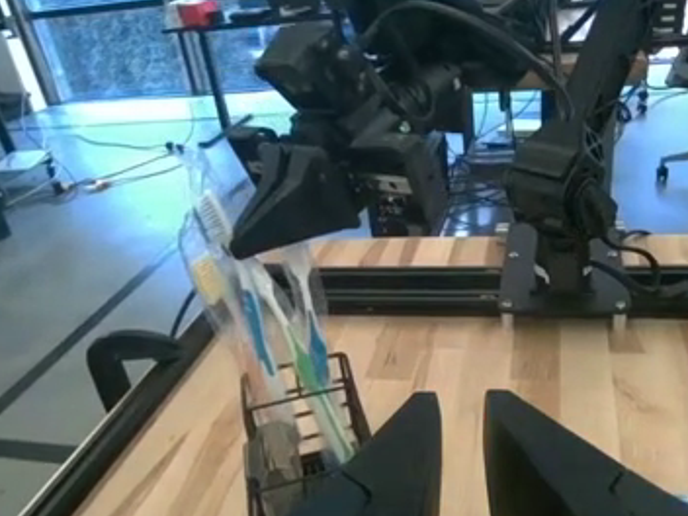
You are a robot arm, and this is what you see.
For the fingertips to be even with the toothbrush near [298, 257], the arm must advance 30.7 cm.
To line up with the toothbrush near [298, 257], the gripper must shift left.
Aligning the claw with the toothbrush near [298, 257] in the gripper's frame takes 8.4 cm to the left and 5.7 cm down.
